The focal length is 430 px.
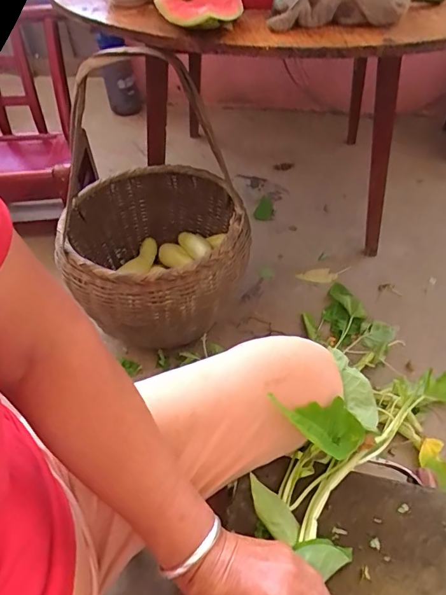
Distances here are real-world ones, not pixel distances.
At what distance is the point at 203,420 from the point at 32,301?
7.66 inches

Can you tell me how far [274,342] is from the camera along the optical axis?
1.447 ft

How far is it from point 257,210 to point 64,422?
1.124 m

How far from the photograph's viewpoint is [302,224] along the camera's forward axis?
1.300m

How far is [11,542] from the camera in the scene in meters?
0.271

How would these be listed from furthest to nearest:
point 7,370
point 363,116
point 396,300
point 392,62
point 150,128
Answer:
point 363,116
point 396,300
point 150,128
point 392,62
point 7,370

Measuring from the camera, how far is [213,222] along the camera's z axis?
1075 mm

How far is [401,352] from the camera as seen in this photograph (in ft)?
3.838

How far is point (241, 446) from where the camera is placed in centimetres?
40.7

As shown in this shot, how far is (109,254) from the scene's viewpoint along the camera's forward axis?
106.5 centimetres

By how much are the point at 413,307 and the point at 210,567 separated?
95.0 cm

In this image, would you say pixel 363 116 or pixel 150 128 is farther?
pixel 363 116

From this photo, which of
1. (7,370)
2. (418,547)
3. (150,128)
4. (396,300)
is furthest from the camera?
(396,300)

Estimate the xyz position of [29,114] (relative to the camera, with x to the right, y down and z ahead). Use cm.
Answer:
(-52.4, -49.5, 117.5)

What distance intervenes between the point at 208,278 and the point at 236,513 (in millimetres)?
448

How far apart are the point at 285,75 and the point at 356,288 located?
840mm

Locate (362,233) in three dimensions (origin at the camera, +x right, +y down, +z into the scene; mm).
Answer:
(406, -187, 1261)

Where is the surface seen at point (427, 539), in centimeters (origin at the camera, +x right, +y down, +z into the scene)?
(19.4, 23.0, 41.1)

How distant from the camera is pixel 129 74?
156.2 cm

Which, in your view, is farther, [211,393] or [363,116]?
[363,116]

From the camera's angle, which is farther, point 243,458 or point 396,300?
point 396,300

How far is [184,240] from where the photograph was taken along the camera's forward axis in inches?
41.68

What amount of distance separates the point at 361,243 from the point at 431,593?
3.104 ft
